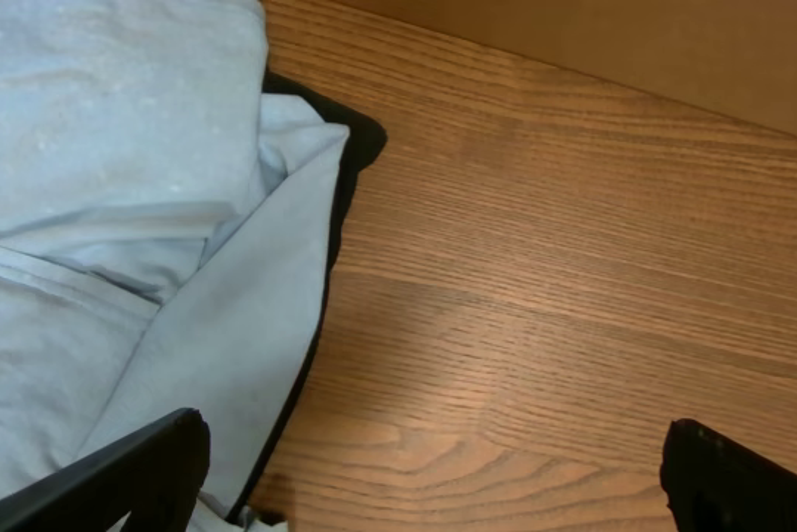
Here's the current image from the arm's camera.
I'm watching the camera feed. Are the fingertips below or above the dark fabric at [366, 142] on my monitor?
below
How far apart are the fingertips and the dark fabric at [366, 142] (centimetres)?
23.3 centimetres
